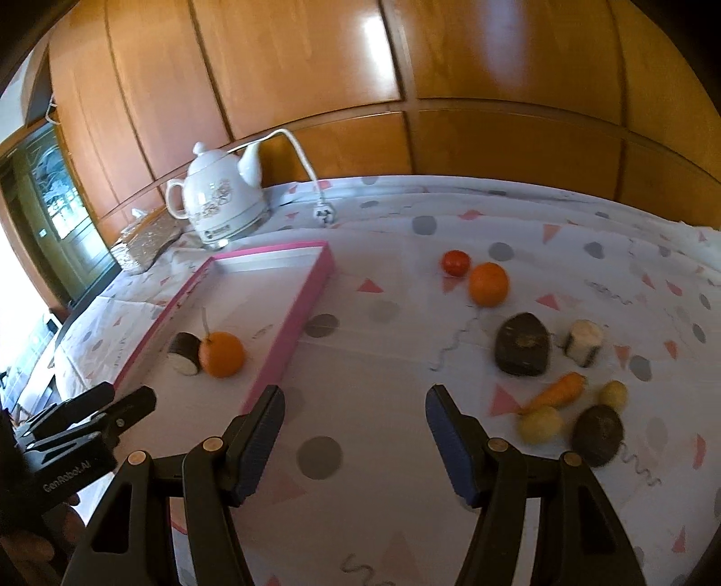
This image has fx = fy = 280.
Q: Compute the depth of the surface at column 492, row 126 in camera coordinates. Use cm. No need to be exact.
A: Its depth is about 32 cm.
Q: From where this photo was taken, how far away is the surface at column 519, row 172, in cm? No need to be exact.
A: Roughly 35 cm from the viewpoint.
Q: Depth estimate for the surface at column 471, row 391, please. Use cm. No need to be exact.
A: I'd say 18 cm.
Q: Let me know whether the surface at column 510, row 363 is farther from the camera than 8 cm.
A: yes
